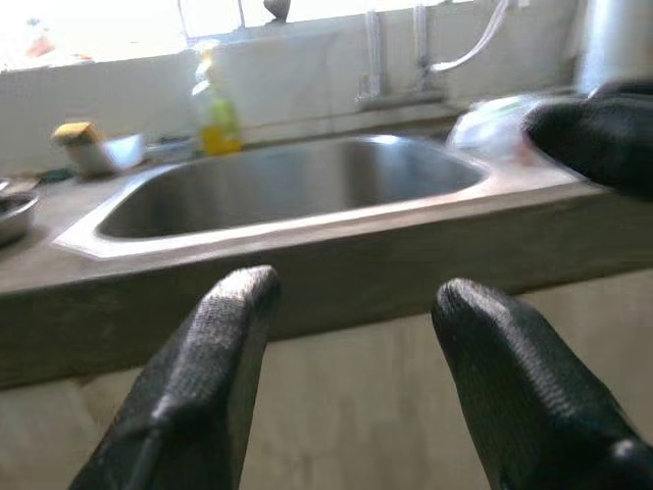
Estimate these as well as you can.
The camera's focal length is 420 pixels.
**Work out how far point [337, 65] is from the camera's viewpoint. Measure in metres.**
0.787 metres

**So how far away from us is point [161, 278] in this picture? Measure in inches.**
11.6 inches

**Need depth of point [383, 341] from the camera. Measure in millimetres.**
366 millimetres

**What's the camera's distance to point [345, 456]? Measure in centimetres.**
42.3 centimetres

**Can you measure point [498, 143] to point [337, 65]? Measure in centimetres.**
40.8 centimetres

